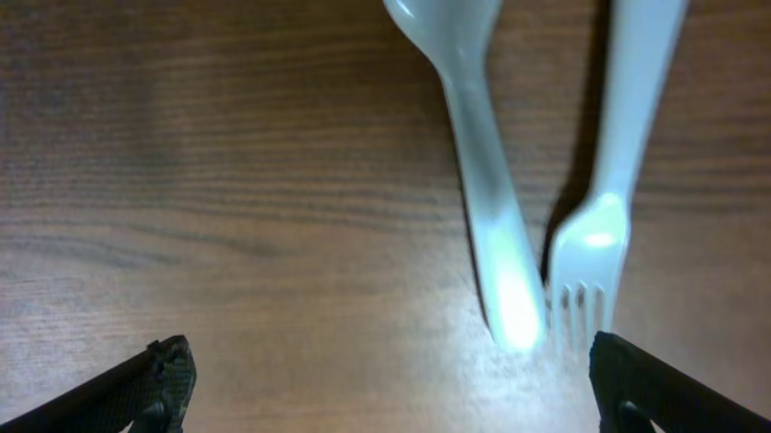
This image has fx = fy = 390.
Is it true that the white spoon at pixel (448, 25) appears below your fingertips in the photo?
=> no
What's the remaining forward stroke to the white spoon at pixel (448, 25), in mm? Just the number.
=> 56
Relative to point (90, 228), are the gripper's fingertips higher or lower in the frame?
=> lower
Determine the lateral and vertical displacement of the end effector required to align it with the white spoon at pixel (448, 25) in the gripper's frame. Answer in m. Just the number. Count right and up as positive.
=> [0.019, 0.074]
